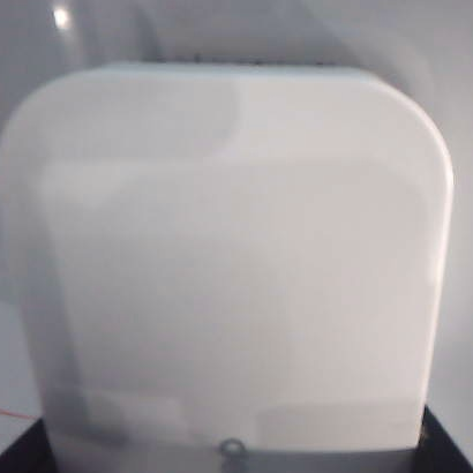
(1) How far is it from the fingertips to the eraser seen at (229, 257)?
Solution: I'd put it at 3.6 cm.
